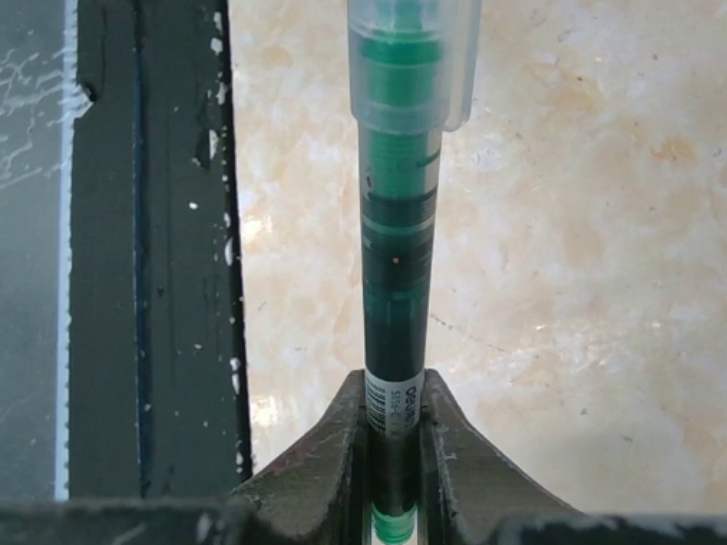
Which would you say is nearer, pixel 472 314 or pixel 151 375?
pixel 472 314

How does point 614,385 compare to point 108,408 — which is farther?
point 108,408

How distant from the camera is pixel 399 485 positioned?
0.12 metres

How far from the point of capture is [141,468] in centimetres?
32.0

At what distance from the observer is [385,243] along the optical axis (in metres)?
0.08

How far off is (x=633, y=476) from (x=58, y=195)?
0.36m

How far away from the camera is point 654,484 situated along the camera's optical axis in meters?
0.21

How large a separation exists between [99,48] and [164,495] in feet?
0.91

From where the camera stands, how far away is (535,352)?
0.787ft

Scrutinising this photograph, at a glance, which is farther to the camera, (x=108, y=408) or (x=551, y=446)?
(x=108, y=408)

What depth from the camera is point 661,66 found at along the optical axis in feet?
0.79

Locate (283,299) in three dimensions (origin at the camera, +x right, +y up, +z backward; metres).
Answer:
(-0.038, -0.013, -0.306)

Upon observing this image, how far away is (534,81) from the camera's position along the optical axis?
0.27m

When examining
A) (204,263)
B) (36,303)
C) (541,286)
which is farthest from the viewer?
(36,303)

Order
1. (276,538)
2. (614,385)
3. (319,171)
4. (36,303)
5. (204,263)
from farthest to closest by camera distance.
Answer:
1. (36,303)
2. (204,263)
3. (319,171)
4. (614,385)
5. (276,538)

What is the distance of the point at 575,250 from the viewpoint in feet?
0.79

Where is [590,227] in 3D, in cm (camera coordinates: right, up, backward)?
(9.0, 1.8, -24.0)

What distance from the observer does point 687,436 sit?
20.7 centimetres

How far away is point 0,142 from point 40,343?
0.15m

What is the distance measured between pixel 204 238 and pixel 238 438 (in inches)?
4.22

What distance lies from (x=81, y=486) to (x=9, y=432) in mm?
71

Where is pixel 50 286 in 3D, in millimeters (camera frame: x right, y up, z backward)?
(-185, -9, -384)

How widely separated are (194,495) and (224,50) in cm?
24.3
